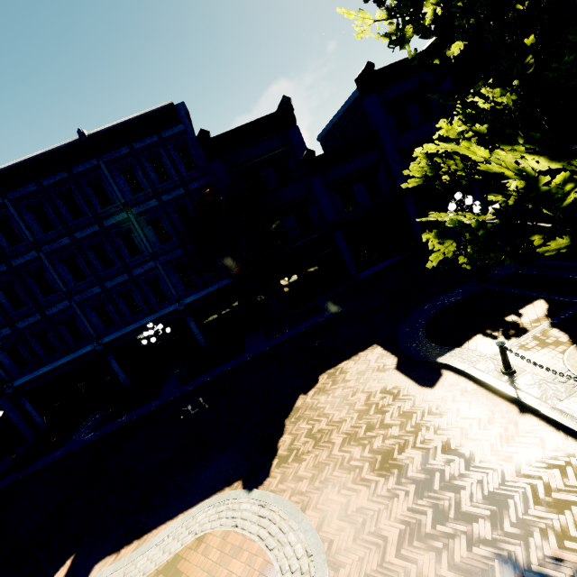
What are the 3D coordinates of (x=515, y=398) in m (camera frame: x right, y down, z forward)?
(4.88, 2.36, 6.21)

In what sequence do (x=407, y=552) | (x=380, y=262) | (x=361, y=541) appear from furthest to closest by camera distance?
(x=380, y=262)
(x=361, y=541)
(x=407, y=552)

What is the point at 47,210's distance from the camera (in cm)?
1531

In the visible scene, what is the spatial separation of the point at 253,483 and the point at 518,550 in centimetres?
538

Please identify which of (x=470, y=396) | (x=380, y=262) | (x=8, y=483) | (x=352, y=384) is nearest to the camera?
(x=470, y=396)

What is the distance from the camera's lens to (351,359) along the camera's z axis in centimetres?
1072

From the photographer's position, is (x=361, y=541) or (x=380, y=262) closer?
(x=361, y=541)

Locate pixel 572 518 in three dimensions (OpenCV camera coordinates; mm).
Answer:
(4135, 3359, 4207)

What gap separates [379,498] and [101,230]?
17.4m

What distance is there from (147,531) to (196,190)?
15066 mm

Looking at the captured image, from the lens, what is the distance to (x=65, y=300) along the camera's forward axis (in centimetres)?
1596

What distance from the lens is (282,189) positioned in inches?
680

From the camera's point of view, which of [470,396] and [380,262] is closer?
[470,396]

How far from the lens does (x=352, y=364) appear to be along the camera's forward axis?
34.0ft

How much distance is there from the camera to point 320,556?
5.10 meters

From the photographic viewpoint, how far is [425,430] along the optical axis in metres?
6.60

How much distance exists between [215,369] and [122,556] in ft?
28.0

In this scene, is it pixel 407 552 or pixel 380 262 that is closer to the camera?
pixel 407 552

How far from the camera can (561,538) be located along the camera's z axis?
407cm

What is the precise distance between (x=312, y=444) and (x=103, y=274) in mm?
14855

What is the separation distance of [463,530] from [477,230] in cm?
479

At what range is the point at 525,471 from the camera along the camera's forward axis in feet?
16.4

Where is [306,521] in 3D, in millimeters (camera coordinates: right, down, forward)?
(371, 4673, 5785)
